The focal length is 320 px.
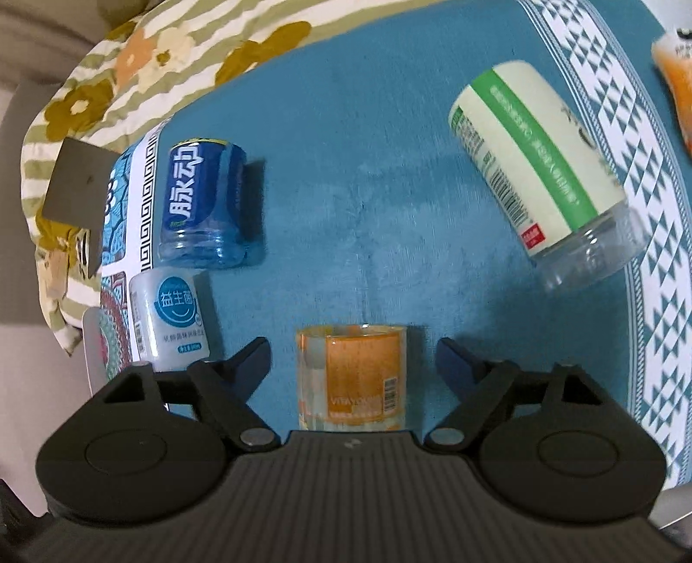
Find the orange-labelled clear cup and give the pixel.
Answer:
(353, 377)

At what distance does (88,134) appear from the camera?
744 mm

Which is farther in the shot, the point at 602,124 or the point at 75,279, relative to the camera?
the point at 75,279

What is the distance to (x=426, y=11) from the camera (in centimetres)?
19.8

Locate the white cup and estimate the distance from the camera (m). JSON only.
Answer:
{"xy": [171, 318], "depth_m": 0.207}

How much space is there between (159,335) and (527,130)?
253 millimetres

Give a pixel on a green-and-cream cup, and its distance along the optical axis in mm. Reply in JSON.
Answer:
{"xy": [545, 173], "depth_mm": 111}

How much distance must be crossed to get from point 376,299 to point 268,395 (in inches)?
4.38

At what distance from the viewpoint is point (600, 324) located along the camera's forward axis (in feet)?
0.470

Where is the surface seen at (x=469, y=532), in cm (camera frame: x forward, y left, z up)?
(3.2, -1.7, -3.8)

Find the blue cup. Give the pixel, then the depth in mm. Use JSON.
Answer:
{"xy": [203, 204], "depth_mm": 191}

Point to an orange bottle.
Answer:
(677, 78)

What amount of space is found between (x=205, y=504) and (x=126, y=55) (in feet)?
4.365

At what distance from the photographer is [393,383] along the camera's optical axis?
0.145 m

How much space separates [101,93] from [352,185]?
1.214 metres

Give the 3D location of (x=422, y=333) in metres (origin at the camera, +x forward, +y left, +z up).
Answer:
(0.185, -0.042, -0.039)

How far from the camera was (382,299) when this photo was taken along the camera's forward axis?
0.196 metres

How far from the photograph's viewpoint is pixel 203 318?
25.2cm

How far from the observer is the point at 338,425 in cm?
13.7

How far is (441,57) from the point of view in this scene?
0.190m

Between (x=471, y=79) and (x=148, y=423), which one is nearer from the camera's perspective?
(x=148, y=423)

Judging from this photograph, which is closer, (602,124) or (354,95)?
(602,124)
